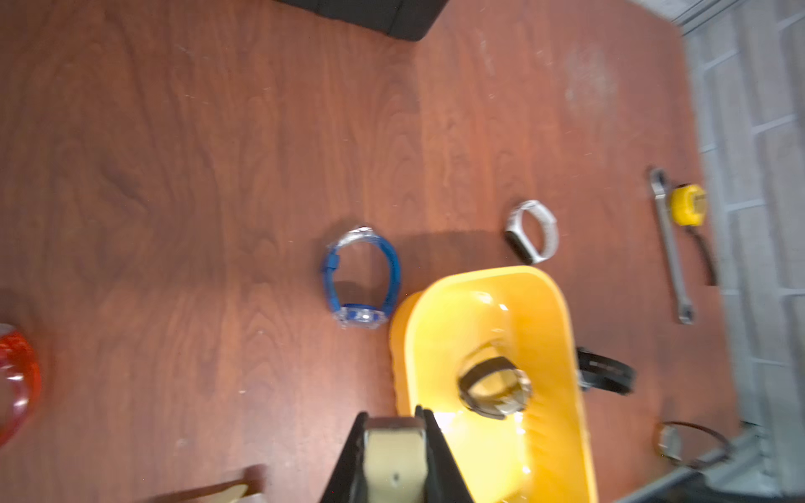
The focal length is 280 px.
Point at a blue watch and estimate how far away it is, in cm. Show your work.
Pixel: (353, 315)
Edges: (356, 228), (367, 328)
Span in the image = sqrt((367 - 356)^2 + (328 - 228)^2) = 101 px
Physical span: about 7.7 cm
Distance = focal length * physical span / span in the image = 280 * 7.7 / 101 = 21.3 cm
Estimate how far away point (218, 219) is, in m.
0.217
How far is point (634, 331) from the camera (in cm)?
39.1
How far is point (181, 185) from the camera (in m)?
0.210
